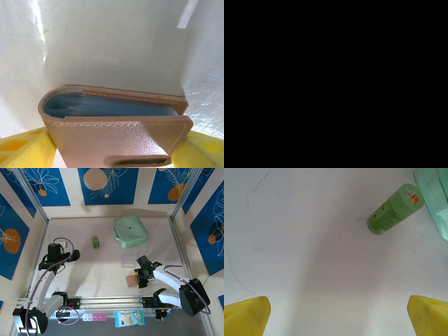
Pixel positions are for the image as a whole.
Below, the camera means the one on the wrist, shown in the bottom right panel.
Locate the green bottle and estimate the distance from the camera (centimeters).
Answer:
(396, 208), 22.9 centimeters

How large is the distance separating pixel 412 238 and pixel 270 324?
1.147 feet

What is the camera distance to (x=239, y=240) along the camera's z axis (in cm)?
22.7

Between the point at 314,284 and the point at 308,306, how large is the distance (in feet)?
0.121

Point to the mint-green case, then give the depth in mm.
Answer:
(434, 193), 355 mm

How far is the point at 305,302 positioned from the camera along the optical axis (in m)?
0.230

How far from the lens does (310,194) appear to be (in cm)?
29.1

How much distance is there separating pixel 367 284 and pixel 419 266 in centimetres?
14.7

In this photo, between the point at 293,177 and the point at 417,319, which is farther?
the point at 293,177

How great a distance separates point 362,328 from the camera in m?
0.246

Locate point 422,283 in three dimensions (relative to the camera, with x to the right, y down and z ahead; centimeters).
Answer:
(19.7, 7.2, 31.1)

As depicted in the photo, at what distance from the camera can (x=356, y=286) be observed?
264 mm

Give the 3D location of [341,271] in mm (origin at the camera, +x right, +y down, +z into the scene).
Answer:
(11, 38, 263)

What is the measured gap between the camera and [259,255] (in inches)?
9.06

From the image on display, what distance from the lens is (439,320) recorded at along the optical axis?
0.066 m

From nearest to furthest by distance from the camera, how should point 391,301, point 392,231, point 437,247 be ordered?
1. point 391,301
2. point 392,231
3. point 437,247

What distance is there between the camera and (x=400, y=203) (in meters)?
0.218

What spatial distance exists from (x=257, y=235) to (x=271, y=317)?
5.38 inches

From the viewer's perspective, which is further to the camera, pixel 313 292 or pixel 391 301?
pixel 391 301
